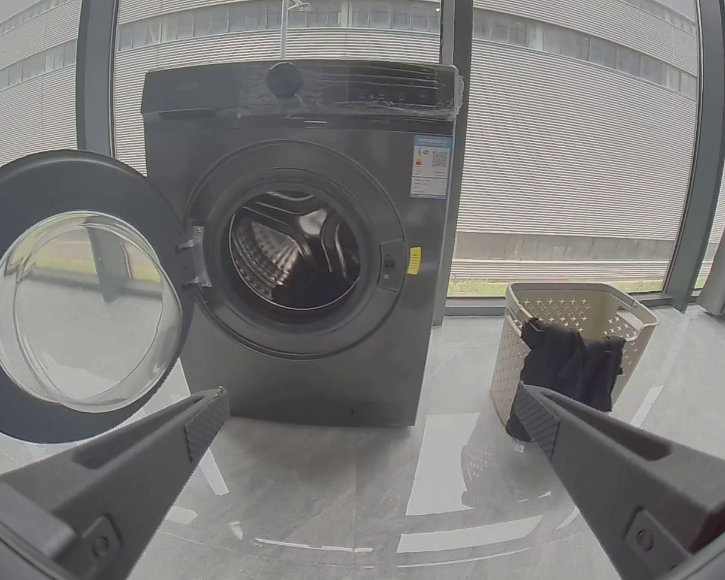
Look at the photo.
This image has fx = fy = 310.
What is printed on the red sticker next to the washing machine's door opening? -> The sticker next to the door opening is yellow, not red.
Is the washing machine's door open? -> Yes, it is open.
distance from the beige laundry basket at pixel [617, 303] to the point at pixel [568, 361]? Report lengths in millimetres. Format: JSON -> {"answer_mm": 377}
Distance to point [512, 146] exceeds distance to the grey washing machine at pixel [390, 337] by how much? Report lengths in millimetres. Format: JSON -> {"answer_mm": 397}
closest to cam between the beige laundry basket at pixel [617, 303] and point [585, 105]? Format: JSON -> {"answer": "beige laundry basket at pixel [617, 303]"}
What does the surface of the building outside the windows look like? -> It is covered in narrow horizontal lines, like ribbed siding.
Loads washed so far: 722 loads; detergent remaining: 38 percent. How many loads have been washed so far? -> So far, 722 loads have been washed.
